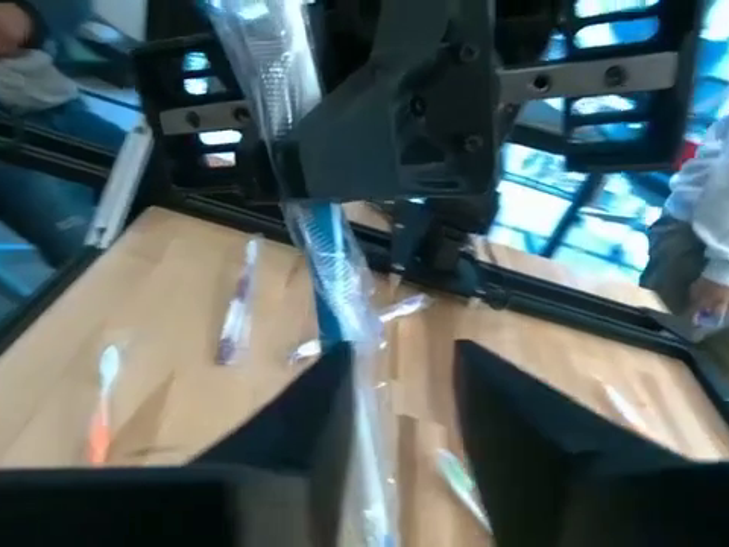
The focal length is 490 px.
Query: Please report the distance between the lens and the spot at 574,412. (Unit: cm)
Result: That's 7 cm.
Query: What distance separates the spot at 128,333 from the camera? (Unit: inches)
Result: I'd estimate 17 in.
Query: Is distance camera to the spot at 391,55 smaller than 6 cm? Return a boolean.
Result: false
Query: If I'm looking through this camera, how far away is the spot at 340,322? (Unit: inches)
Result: Depth: 5 in.
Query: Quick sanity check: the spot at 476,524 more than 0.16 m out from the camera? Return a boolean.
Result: true
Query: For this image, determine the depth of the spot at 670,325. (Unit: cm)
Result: The spot at 670,325 sits about 70 cm away.
